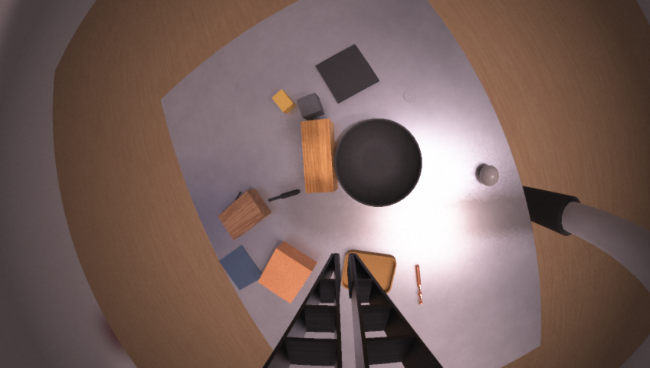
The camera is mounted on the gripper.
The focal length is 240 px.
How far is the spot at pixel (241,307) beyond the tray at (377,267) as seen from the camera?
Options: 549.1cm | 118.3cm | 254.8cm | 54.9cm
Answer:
118.3cm
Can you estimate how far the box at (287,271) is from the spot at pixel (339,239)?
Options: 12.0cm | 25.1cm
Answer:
12.0cm
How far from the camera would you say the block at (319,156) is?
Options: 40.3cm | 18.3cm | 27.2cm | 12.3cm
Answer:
40.3cm
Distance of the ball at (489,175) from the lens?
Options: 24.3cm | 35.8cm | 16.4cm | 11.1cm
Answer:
35.8cm
